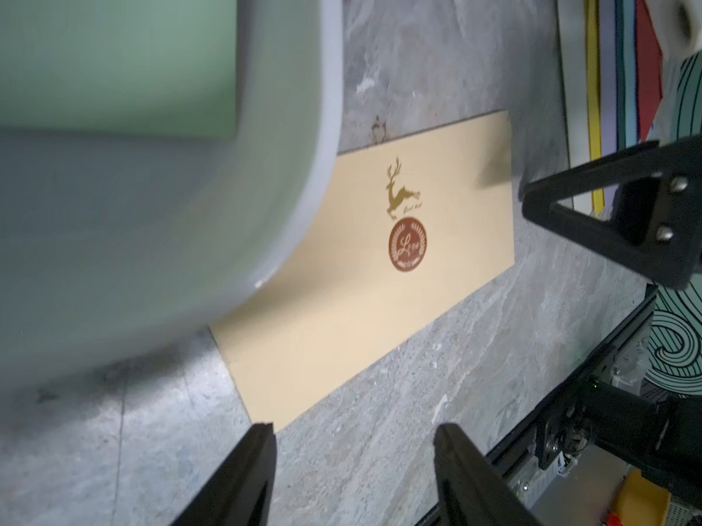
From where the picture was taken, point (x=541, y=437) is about 12 inches away.
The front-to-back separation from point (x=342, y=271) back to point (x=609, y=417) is 7 inches.
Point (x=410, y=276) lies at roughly 7 inches from the camera.
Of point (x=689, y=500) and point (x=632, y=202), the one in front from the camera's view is point (x=632, y=202).
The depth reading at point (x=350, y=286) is 6 inches.
